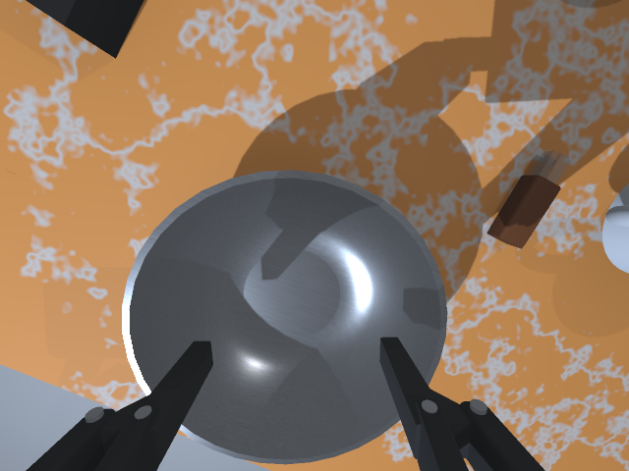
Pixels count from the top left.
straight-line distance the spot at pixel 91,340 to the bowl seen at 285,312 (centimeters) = 11.8
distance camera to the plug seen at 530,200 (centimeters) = 14.7
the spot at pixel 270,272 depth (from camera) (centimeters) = 15.8
